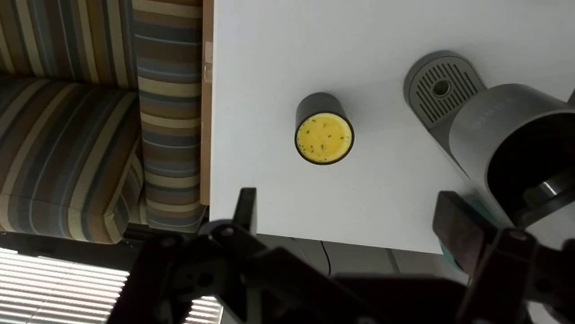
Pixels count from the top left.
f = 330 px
Let me check the distance from the spot at pixel (426, 65) to the machine seen at (471, 122). approx. 19.8 centimetres
Let me check the distance from the spot at pixel (308, 200) to the spot at pixel (77, 114). approx. 53.4 centimetres
Let me check the distance from the spot at pixel (171, 124) to the spot at pixel (30, 294). approx. 75.2 centimetres
Let me check the distance from the spot at pixel (201, 127) to the spot at pixel (420, 76). approx. 42.2 centimetres
between the spot at pixel (420, 76) and the machine seen at (471, 122) which is further from camera the spot at pixel (420, 76)
i need the depth for the spot at pixel (308, 200) approx. 68.0 centimetres
distance camera the spot at pixel (201, 127) approx. 67.6 centimetres
100 centimetres — is the spot at pixel (77, 114) closer than that to the camera? yes
